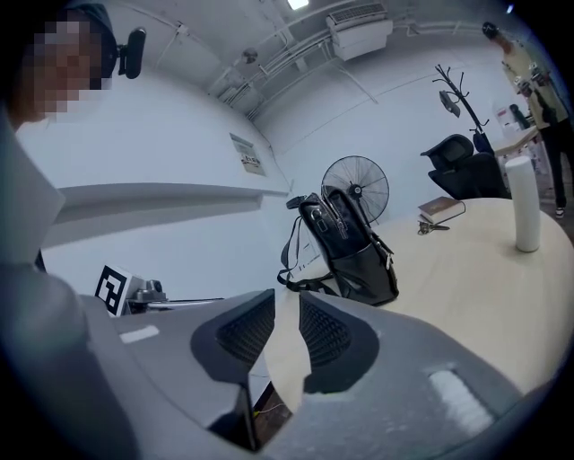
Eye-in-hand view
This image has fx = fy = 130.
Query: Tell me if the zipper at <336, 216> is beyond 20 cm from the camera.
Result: yes
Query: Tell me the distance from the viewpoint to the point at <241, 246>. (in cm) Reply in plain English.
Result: The point at <241, 246> has a depth from the camera of 101.7 cm.
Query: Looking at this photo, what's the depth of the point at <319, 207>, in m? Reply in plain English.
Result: The point at <319, 207> sits 0.285 m from the camera.
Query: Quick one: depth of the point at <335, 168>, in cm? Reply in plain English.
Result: In this image, the depth of the point at <335, 168> is roughly 135.9 cm.
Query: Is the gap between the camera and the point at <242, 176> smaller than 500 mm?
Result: no
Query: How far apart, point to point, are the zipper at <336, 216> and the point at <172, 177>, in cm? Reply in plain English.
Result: The distance of the zipper at <336, 216> from the point at <172, 177> is about 82.1 cm.
